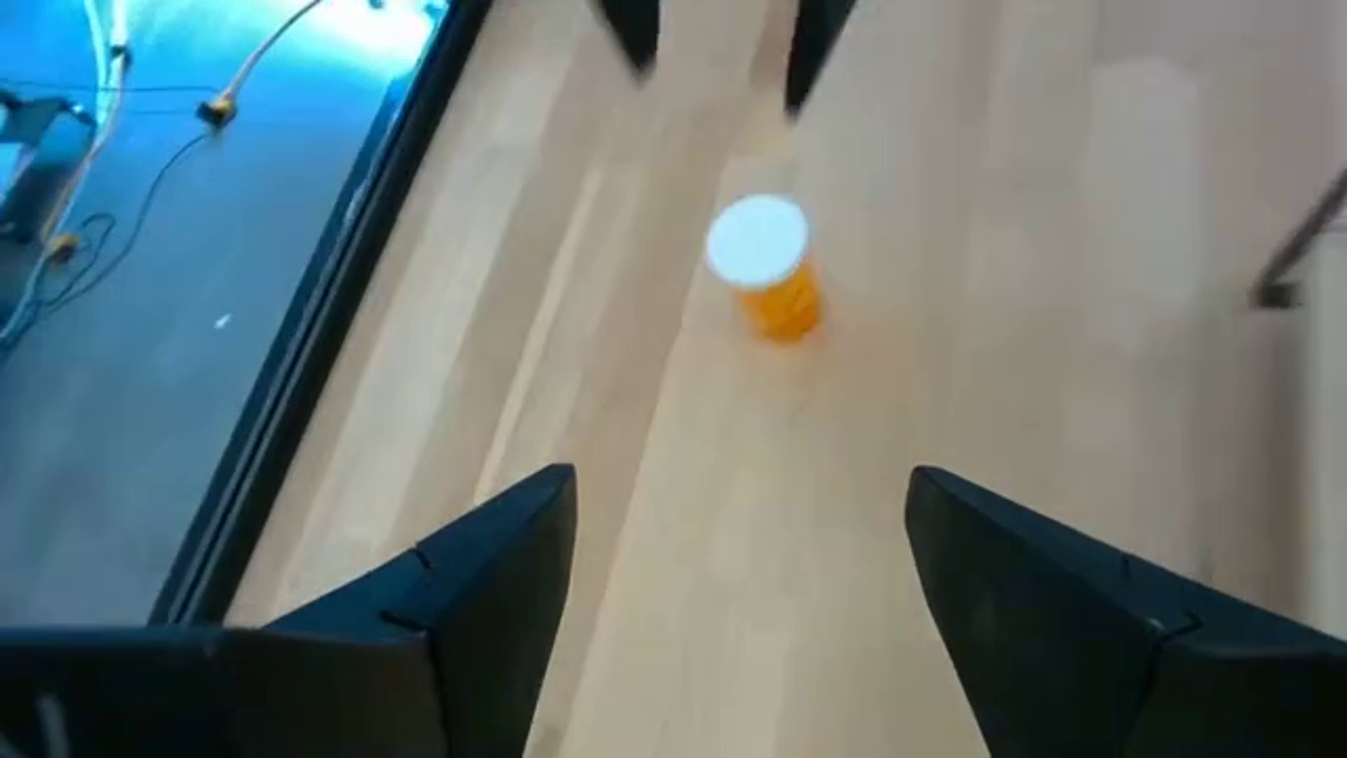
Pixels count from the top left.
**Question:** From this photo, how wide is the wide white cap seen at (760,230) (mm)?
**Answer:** Around 46 millimetres, I'd say.

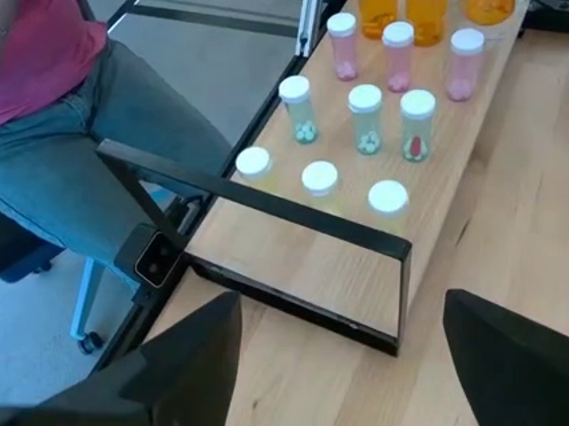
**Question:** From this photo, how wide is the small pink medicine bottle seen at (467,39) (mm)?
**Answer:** Around 28 millimetres, I'd say.

